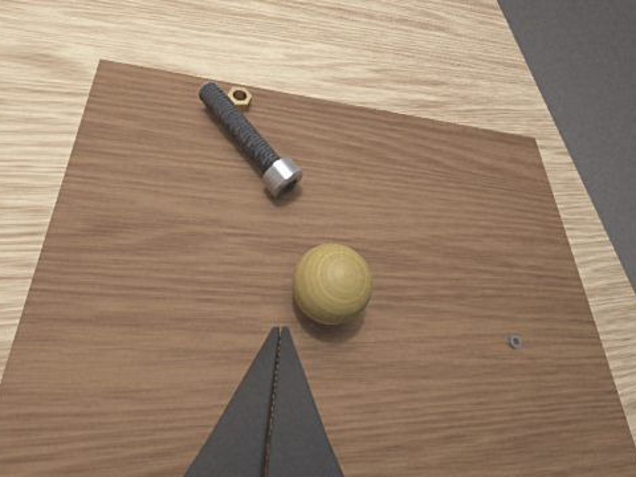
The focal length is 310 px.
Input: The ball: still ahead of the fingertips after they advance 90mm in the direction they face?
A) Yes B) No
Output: B) No
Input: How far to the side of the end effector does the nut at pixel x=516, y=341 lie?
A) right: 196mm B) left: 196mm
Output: A) right: 196mm
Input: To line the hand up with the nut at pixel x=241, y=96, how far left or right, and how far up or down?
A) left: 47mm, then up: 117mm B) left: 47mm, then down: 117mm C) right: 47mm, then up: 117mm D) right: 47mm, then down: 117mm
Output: A) left: 47mm, then up: 117mm
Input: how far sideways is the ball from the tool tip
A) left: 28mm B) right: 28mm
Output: B) right: 28mm
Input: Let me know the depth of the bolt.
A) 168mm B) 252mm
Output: B) 252mm
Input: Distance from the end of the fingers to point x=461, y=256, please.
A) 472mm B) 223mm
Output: B) 223mm
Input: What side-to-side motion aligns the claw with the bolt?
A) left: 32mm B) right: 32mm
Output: A) left: 32mm
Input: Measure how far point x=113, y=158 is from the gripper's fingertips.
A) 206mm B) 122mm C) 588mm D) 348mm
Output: A) 206mm
